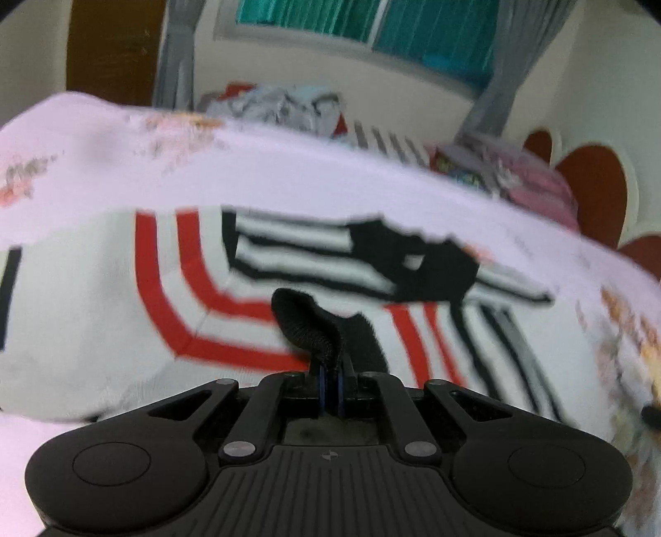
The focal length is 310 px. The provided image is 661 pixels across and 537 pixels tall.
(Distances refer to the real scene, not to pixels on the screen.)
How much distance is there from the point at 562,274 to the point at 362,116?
1.536 metres

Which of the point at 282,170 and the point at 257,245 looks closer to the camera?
the point at 257,245

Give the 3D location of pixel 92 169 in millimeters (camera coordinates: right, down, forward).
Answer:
(-282, -137, 261)

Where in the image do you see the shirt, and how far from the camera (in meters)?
[95, 298], 0.167 meters

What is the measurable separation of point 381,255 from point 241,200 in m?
0.148

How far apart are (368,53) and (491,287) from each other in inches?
66.00

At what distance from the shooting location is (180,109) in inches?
54.68

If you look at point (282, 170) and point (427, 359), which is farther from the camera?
point (282, 170)

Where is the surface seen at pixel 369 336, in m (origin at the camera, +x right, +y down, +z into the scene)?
(0.027, 0.036, 0.220)

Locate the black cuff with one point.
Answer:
[318,326]

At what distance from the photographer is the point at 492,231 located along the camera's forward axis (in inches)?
16.08

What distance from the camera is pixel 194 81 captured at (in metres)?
1.381

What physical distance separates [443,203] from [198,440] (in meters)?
0.432

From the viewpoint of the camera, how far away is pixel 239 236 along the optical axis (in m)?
0.249

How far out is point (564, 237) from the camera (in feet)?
1.657

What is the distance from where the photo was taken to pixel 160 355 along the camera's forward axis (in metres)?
0.162

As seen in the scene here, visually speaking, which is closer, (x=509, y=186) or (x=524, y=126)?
(x=509, y=186)

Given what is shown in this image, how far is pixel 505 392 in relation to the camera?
0.695 ft

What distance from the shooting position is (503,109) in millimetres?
1454
